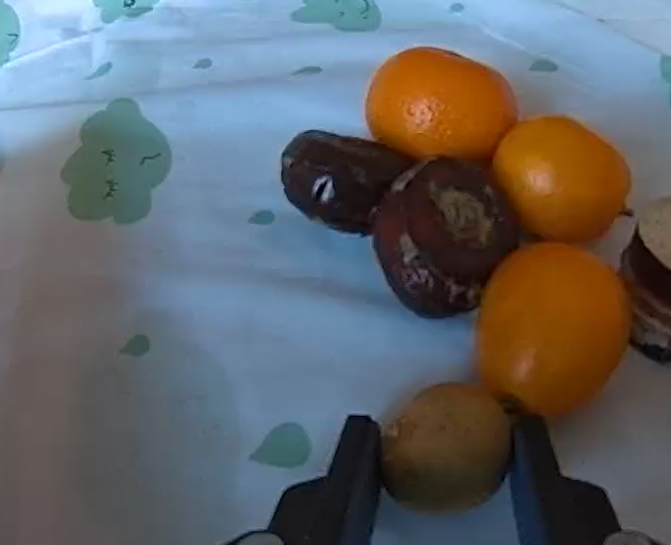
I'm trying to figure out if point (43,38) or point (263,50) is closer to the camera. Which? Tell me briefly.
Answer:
Looks like point (263,50).
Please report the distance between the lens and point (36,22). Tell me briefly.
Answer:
31.0 cm from the camera.
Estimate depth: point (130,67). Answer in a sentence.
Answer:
I'd estimate 26.2 cm.
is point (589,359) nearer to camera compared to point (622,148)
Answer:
Yes.
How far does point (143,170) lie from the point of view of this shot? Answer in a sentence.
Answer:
I'd estimate 20.5 cm.
